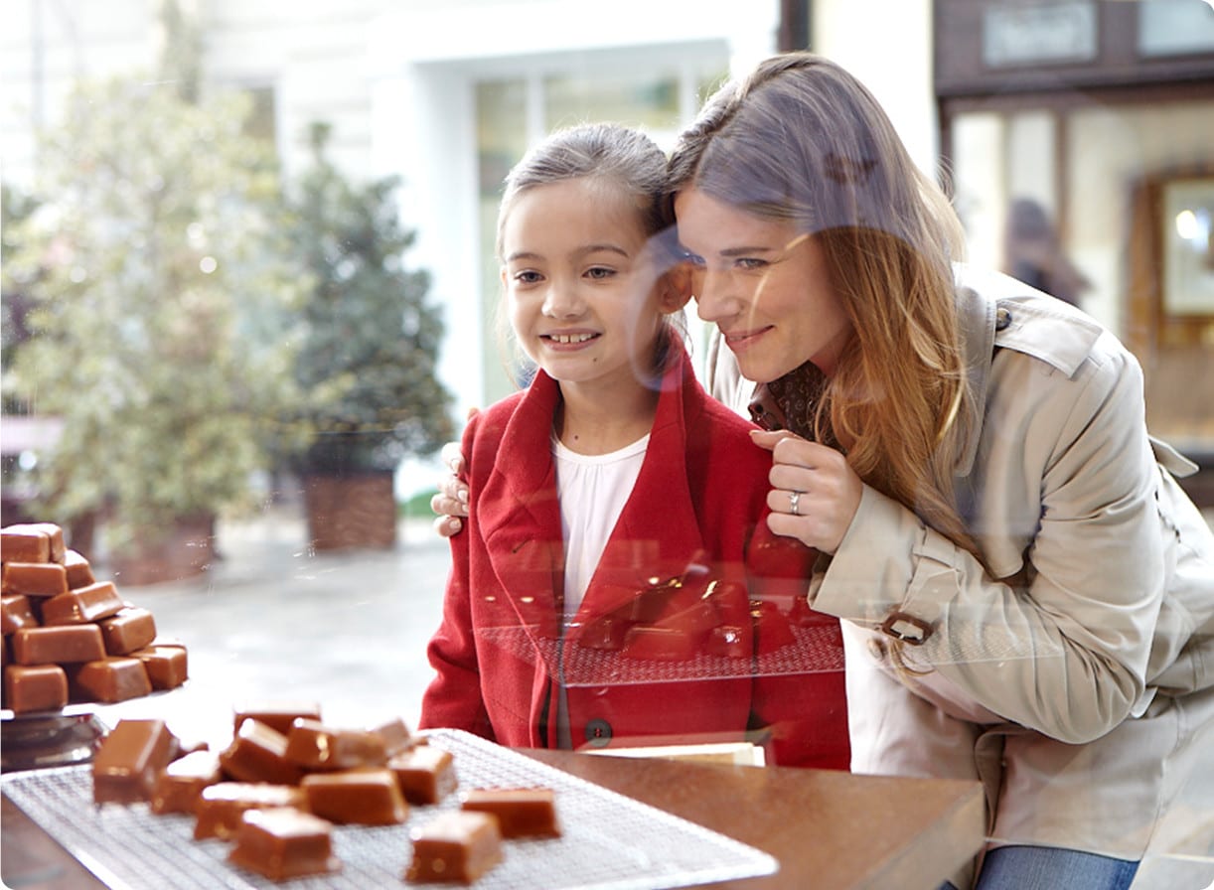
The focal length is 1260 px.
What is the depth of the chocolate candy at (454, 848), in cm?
73.6
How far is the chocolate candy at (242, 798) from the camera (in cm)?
79.8
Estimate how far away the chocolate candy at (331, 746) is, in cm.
82.3
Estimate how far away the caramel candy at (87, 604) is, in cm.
103.1
